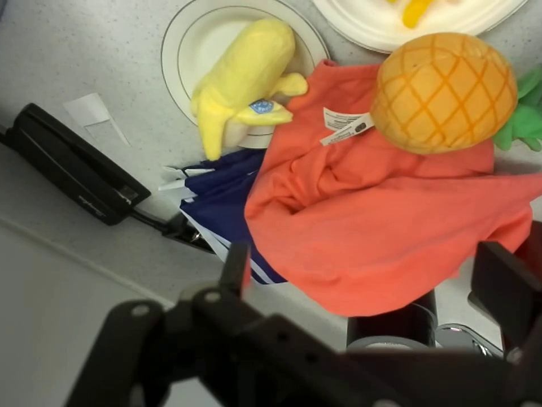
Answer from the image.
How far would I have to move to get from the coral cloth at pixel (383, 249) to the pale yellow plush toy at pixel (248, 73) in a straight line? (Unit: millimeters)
Looks like 201 millimeters.
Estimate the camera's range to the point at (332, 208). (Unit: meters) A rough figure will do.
Roughly 0.39 meters from the viewpoint.
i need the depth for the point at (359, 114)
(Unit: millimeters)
The point at (359, 114) sits about 361 millimeters away.
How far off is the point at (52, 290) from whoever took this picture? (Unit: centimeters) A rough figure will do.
Roughly 45 centimeters.
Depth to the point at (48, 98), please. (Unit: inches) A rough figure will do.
18 inches, roughly.
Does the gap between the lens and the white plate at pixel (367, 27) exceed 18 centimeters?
yes
